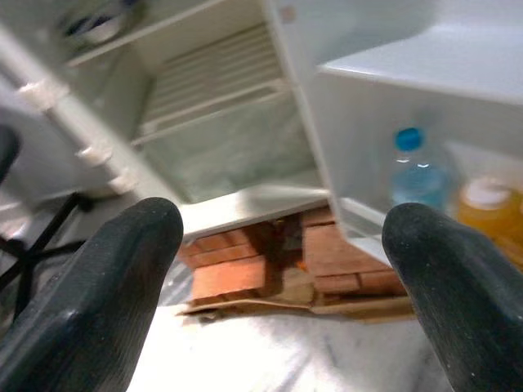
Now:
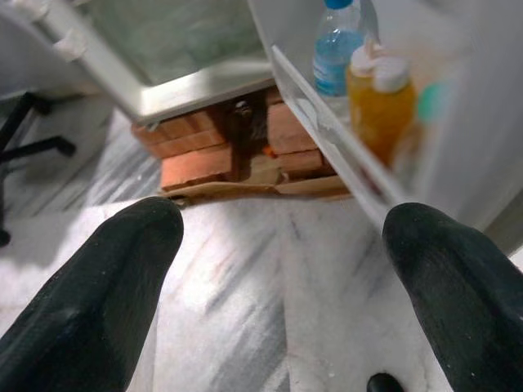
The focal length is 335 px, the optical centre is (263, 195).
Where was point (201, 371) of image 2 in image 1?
out of view
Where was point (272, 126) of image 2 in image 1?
[309, 250]
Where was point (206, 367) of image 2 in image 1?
out of view
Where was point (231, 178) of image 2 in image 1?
[264, 293]
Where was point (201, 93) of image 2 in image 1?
[240, 214]
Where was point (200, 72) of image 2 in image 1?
[238, 193]
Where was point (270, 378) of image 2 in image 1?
out of view
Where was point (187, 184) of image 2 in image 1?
[219, 297]
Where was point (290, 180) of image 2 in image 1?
[325, 299]
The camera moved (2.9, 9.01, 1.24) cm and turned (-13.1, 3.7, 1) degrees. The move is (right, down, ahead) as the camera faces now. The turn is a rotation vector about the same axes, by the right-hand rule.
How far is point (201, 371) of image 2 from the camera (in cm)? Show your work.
Same point in image 1: out of view, so can't triangulate
Estimated depth ≈ 71.2 cm
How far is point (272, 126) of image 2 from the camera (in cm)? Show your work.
Same point in image 1: (309, 250)
Lens distortion: small
With the camera's turn undone = (309, 250) rotated by (13.1, -3.7, -1) degrees = (287, 172)
Parallax in y = 172 - 126 = 46 px
Pixels from centre = 172 - 195 = -23 px
Depth = (focal length × move down - pixels from centre × move ahead) / parallax = (335 × 9.01 - (-23) × 1.24) / 46 = (3018.35 - (-28.52)) / 46 = 3046.87 / 46 = 66.2 cm
